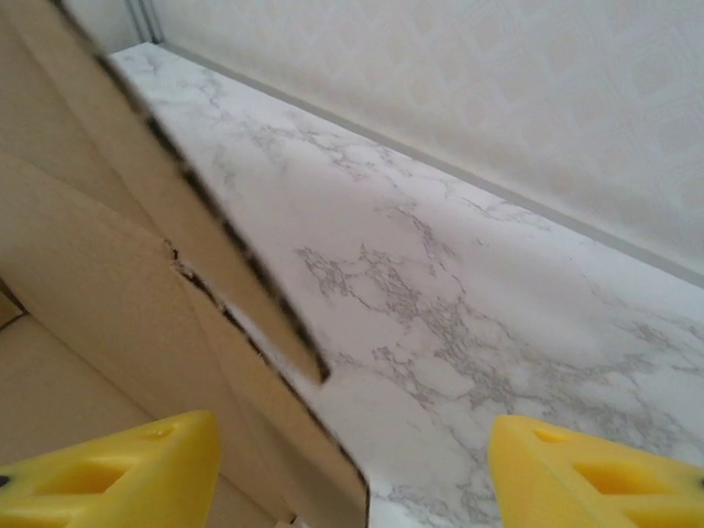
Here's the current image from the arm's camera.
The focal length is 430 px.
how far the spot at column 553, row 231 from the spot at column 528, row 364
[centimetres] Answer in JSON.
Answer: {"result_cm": 13.7}
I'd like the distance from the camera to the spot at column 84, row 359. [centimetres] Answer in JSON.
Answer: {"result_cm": 29.6}
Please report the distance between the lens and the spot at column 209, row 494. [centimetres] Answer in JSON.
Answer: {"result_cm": 8.9}
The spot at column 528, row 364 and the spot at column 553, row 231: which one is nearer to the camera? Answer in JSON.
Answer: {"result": "spot at column 528, row 364"}
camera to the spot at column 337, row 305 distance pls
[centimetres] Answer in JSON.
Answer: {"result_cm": 32.4}
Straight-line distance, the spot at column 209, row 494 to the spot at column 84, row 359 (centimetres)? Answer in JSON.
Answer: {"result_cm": 25.8}
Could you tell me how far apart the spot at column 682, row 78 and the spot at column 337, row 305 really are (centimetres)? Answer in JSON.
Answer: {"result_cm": 27.8}
